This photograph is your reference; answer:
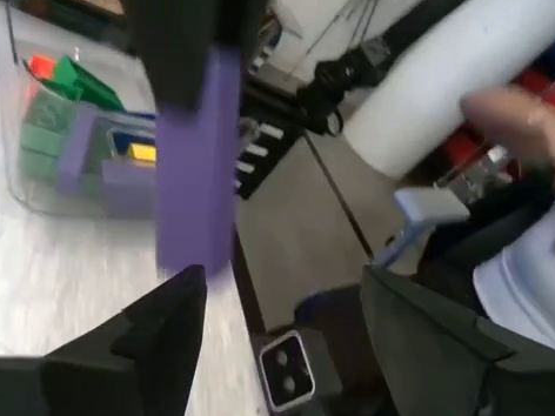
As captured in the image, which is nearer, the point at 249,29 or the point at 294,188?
the point at 249,29

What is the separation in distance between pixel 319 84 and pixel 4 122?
46.2 centimetres

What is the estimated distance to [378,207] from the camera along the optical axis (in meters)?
2.785

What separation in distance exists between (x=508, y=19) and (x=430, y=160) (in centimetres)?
126.8

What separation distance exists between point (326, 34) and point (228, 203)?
10.525 feet

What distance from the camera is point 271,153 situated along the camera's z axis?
2.183ft

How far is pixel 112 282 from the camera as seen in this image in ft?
0.852

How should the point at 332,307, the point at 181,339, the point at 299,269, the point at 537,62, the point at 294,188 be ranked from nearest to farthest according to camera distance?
the point at 181,339 < the point at 332,307 < the point at 299,269 < the point at 294,188 < the point at 537,62

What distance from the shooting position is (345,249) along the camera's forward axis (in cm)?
211.4

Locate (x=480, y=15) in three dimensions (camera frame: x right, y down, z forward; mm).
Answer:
(1220, -1166, 2421)

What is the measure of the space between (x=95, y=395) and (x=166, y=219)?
0.089 meters

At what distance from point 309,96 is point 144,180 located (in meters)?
0.421

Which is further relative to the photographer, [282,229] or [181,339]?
[282,229]

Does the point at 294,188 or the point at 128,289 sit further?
the point at 294,188

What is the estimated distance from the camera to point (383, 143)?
312.8 cm

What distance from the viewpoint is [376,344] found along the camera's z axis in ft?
0.311

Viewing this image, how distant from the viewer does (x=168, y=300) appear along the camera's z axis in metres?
0.076

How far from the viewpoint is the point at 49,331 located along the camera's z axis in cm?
21.4

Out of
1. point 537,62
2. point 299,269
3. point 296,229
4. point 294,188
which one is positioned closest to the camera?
point 299,269

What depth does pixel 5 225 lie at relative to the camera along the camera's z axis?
0.237 meters

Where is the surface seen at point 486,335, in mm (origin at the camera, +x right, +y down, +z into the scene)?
(35, 21, 66)

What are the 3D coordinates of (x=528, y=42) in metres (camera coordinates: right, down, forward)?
(1.510, -1.000, 2.443)

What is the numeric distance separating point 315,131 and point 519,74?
2.628 m
